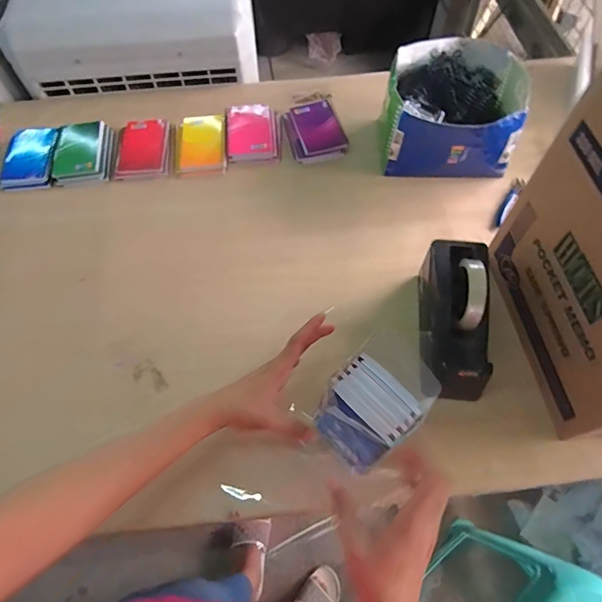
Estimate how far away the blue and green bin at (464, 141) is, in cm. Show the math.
Edges: (382, 108), (528, 108)
Actual size ~ 25.7 cm
Size in pixels = 528 - 382 = 146 px
Focal length ~ 420 px
Distance from the camera = focal length * actual size / size in pixels = 420 * 25.7 / 146 = 73.9 cm
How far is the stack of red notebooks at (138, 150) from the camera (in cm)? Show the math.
Edges: (141, 120), (141, 177)
Actual size ~ 10.7 cm
Size in pixels = 177 - 120 = 57 px
Distance from the camera = focal length * actual size / size in pixels = 420 * 10.7 / 57 = 78.8 cm
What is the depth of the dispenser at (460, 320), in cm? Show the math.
Edges: (451, 240), (458, 400)
Actual size ~ 21.2 cm
Size in pixels = sqrt((458 - 451)**2 + (400 - 240)**2) = 160 px
Distance from the camera = focal length * actual size / size in pixels = 420 * 21.2 / 160 = 55.6 cm
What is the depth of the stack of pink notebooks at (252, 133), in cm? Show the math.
Edges: (252, 104), (252, 161)
Actual size ~ 10.9 cm
Size in pixels = 161 - 104 = 57 px
Distance from the camera = focal length * actual size / size in pixels = 420 * 10.9 / 57 = 80.3 cm
